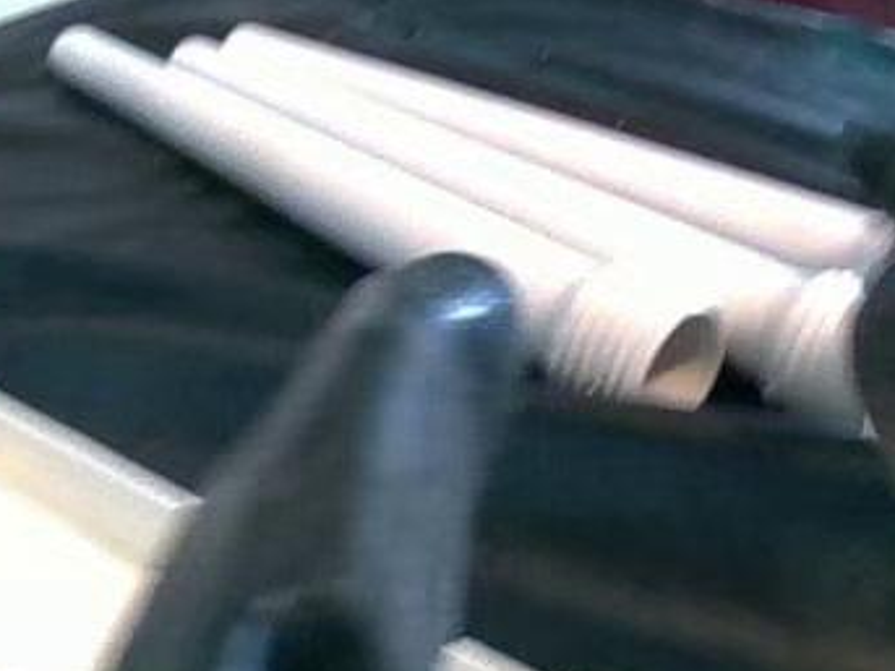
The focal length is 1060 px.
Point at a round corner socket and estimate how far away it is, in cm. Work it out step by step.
Location: (635, 335)
Endpoints: (553, 319), (722, 350)
Size in the image = √((722 - 553)² + (350 - 319)²) = 172 px
Physical size ≈ 5.6 cm
Distance from the camera = focal length · physical size / size in the image = 1060 · 5.6 / 172 = 34.5 cm
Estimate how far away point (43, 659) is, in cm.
22.9
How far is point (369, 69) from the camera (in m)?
0.526
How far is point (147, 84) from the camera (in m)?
0.519
